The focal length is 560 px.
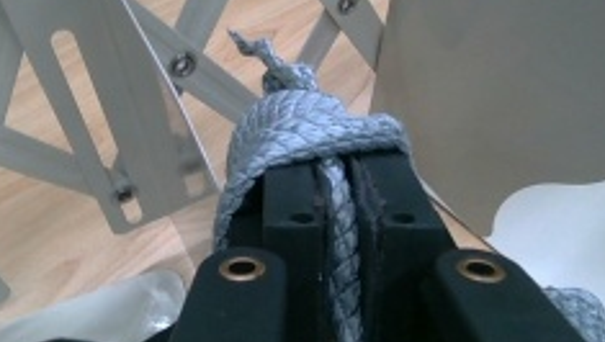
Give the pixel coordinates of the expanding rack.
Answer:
[50, 60]

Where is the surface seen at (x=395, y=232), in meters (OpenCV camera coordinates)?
(0.013, 0.009, 0.080)

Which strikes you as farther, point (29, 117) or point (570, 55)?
point (29, 117)

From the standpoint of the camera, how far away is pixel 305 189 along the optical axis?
3.53 inches

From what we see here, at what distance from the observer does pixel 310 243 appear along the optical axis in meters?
0.081

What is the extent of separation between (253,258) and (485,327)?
29 mm

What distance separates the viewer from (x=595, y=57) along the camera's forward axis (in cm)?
19.3

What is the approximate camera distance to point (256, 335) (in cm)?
6.2

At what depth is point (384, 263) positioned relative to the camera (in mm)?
81

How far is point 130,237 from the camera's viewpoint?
28.0 cm

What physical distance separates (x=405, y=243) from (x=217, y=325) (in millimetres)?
30

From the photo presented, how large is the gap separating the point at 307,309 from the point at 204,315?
22 millimetres

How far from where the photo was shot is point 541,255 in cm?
31.5

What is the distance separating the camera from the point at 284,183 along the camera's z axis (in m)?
0.091

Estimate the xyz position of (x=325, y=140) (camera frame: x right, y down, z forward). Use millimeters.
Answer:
(4, -6, 100)

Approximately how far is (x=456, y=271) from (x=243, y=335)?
0.030 metres
